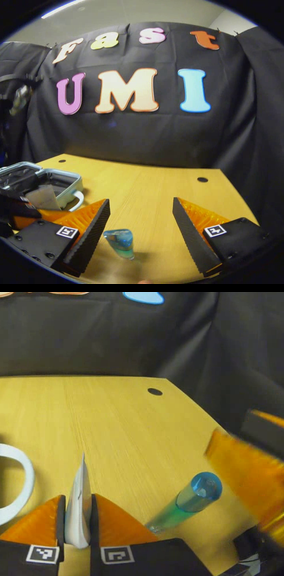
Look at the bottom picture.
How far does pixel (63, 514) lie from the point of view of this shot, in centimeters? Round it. Looks like 10 centimeters.
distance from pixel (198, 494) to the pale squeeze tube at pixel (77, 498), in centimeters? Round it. That's roughly 12 centimeters.
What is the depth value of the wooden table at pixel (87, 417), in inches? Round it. I'd say 17 inches.
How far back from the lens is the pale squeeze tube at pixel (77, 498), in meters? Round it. The depth is 0.10 meters.
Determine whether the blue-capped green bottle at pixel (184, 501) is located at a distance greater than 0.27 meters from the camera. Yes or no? no
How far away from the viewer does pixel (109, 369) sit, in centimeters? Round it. I'd estimate 67 centimeters.
